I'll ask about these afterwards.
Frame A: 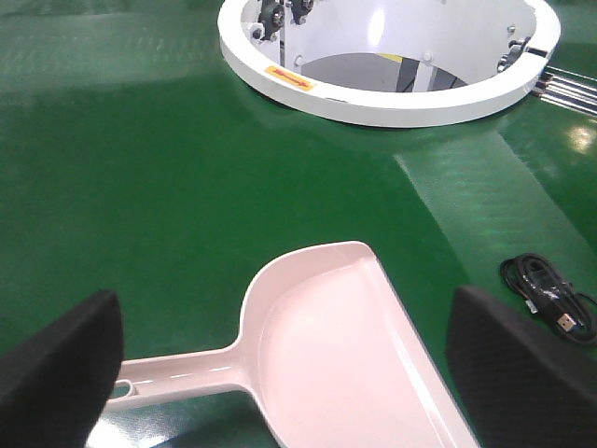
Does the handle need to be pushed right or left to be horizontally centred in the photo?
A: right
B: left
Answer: A
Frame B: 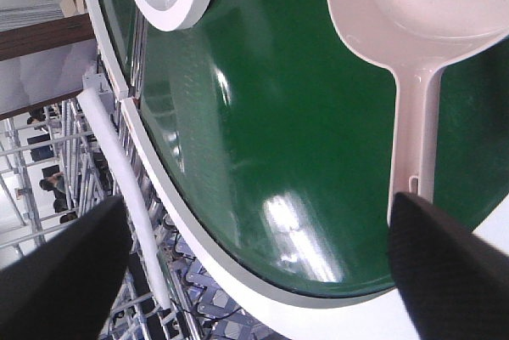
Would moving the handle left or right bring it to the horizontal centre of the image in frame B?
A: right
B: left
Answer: B
